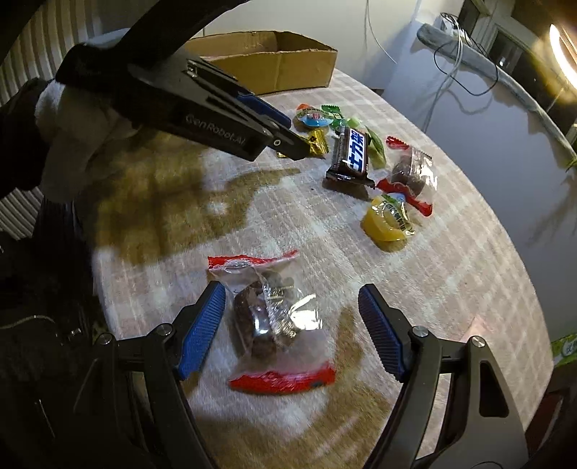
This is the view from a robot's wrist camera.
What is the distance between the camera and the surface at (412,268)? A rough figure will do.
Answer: It's roughly 15 centimetres from the lens.
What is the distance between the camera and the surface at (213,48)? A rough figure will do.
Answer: It's roughly 27 centimetres from the lens.
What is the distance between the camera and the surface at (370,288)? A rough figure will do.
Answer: It's roughly 11 centimetres from the lens.
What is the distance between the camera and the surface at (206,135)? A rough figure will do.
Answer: It's roughly 9 centimetres from the lens.
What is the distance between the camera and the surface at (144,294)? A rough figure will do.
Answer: It's roughly 12 centimetres from the lens.
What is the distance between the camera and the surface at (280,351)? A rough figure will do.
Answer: It's roughly 11 centimetres from the lens.
